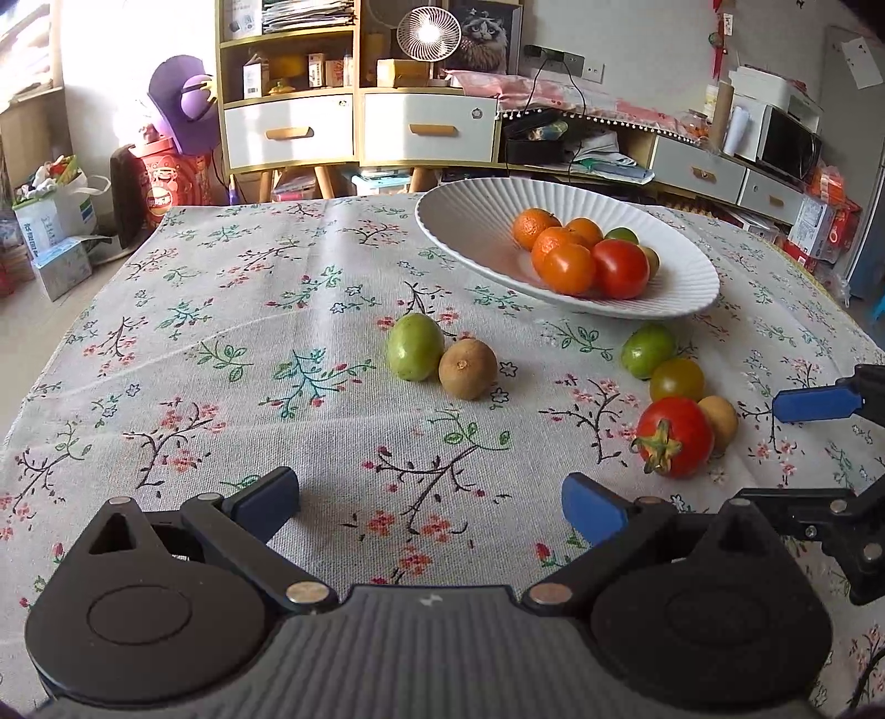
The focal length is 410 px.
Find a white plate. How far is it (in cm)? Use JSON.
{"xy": [468, 215], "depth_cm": 28.0}
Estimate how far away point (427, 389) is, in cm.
19.1
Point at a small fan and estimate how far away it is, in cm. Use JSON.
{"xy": [428, 33], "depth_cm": 86.0}
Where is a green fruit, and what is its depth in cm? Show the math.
Position in the image: (416, 343)
Endpoints: (386, 345), (444, 348)
Size in pixels = √((444 - 386)² + (348 - 345)²) = 58 px
True size ≈ 2.6 cm
Depth = focal length × true size / size in pixels = 410 × 2.6 / 58 = 18.4 cm
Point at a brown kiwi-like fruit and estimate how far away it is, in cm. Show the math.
Position in the image: (468, 365)
Endpoints: (446, 391), (489, 347)
Size in pixels = √((489 - 446)² + (391 - 347)²) = 62 px
True size ≈ 2.8 cm
Depth = focal length × true size / size in pixels = 410 × 2.8 / 62 = 18.5 cm
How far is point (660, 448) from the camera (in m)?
0.144
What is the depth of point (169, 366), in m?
0.190
